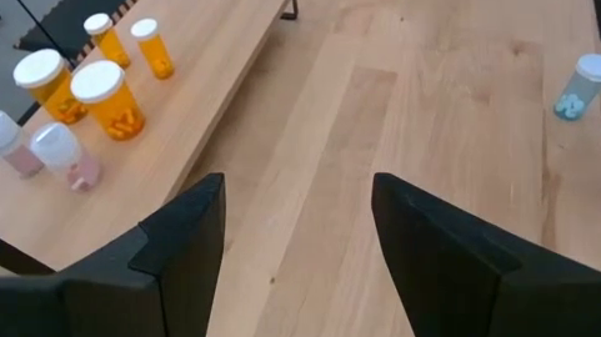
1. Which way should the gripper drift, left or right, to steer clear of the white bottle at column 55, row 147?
right
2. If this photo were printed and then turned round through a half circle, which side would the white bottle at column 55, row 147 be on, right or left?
right
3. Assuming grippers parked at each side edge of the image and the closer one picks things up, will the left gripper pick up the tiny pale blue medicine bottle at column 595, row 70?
no
